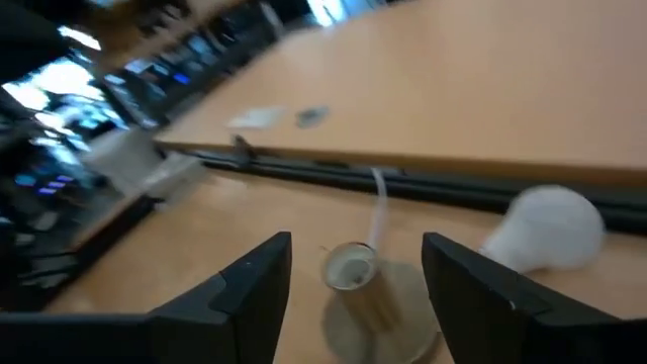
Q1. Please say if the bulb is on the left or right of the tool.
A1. Right

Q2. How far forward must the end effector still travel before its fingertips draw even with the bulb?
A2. Roughly 11.3 centimetres

